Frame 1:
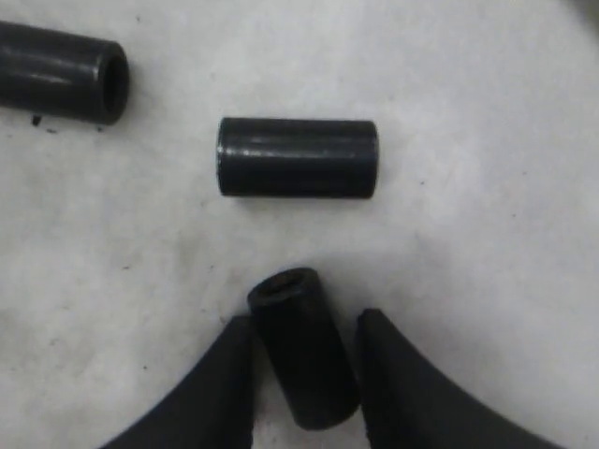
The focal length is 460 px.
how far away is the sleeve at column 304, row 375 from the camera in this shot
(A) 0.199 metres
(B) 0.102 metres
(B) 0.102 metres
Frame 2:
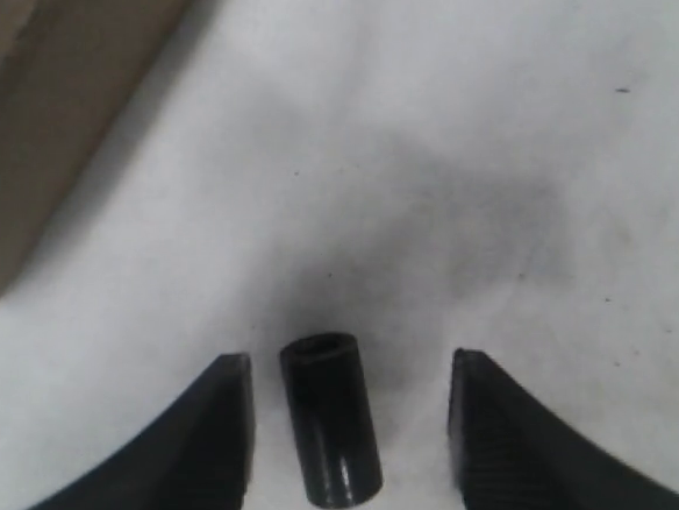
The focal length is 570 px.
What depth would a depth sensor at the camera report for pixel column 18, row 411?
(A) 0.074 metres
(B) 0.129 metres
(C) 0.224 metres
(B) 0.129 metres
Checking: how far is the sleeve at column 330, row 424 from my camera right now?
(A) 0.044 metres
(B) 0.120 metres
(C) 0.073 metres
(B) 0.120 metres
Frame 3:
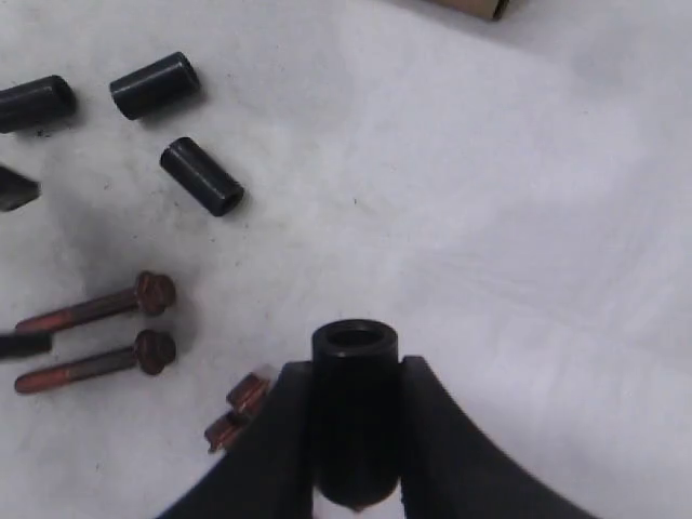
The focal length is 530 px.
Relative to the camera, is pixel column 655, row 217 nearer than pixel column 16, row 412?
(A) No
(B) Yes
(B) Yes
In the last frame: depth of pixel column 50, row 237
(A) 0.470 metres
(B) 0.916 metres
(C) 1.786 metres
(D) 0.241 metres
(D) 0.241 metres
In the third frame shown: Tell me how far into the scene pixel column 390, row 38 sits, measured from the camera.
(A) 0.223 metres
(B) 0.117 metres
(A) 0.223 metres
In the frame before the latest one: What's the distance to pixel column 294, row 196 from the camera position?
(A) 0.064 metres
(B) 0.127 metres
(B) 0.127 metres
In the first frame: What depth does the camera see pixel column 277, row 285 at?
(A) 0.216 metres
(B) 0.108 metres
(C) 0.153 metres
(B) 0.108 metres
